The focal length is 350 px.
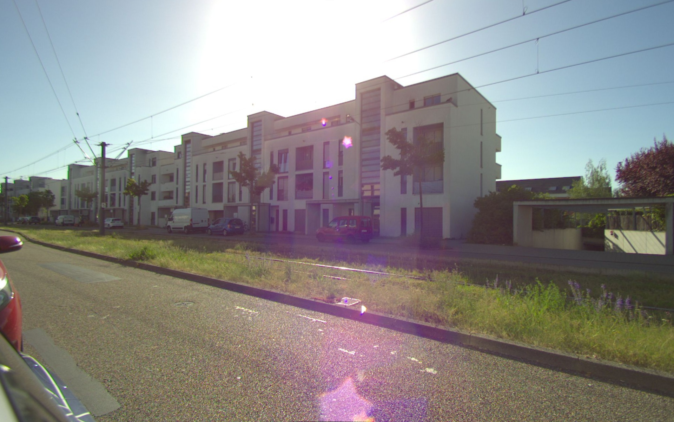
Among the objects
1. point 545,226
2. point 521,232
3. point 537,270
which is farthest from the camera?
point 545,226

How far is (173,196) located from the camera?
181ft

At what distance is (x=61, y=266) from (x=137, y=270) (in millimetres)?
3003

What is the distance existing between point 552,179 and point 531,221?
5338 centimetres

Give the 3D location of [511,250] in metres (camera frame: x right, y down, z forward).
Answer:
(9.26, 2.02, 18.05)

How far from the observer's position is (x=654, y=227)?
21.7 metres

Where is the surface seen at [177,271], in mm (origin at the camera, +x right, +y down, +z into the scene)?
(-3770, 1456, 8560)

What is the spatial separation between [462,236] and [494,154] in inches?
470

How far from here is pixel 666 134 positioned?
2191 cm

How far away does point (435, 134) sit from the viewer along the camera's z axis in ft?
91.7

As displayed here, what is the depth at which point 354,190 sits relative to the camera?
30897 millimetres

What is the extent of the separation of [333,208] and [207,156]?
22722mm

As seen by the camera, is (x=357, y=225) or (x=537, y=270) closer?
(x=537, y=270)

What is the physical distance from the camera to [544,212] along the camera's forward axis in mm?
26255

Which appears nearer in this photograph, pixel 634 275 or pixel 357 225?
pixel 634 275

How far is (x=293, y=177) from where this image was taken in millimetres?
35934

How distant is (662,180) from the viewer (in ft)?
71.8

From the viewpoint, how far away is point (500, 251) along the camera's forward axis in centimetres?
1737

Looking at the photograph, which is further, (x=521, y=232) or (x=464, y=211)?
(x=464, y=211)

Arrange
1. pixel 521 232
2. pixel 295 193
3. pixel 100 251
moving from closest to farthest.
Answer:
1. pixel 100 251
2. pixel 521 232
3. pixel 295 193

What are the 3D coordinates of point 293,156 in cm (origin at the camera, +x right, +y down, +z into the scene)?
(-398, -534, 3610)

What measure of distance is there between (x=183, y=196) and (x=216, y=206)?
9149mm

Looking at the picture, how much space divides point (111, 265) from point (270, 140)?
29.4 meters
